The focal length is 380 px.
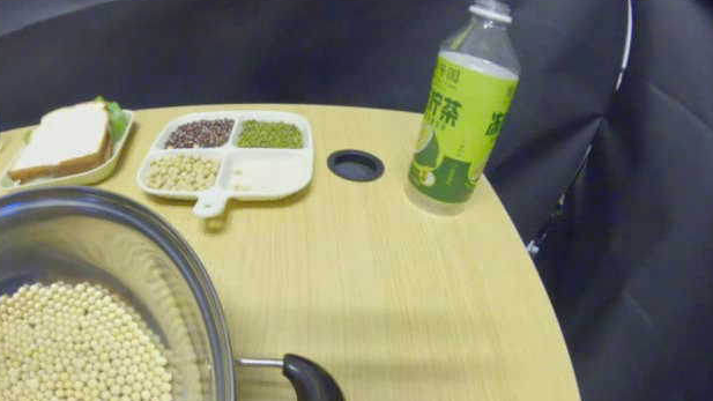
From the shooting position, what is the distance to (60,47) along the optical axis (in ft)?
1.337

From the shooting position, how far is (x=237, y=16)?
0.471 m

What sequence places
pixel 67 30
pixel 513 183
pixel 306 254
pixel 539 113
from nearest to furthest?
pixel 306 254, pixel 67 30, pixel 539 113, pixel 513 183

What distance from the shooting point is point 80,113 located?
1.114ft

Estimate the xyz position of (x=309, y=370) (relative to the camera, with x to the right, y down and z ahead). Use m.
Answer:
(-0.015, 0.070, 0.121)

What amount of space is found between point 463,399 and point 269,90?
0.538 metres

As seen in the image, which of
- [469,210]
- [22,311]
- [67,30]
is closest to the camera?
[22,311]

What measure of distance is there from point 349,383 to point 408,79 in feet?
1.796

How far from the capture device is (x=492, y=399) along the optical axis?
19.8 centimetres

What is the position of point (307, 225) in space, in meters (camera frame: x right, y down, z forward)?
(-0.039, 0.023, 0.295)

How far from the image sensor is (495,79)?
0.822ft

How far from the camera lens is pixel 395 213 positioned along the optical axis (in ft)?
1.070

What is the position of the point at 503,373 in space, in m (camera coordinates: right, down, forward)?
(0.108, 0.123, 0.214)

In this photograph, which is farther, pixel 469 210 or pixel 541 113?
pixel 541 113

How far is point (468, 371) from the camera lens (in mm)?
212

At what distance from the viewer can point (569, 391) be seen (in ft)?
0.685

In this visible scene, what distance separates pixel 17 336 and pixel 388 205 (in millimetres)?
315

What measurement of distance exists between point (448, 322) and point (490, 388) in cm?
6.0

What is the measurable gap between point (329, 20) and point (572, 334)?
2.685ft

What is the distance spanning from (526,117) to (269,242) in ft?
1.924

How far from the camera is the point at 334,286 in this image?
0.823ft

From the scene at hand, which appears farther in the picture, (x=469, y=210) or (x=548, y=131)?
(x=548, y=131)

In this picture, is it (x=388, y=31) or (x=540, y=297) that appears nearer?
(x=540, y=297)
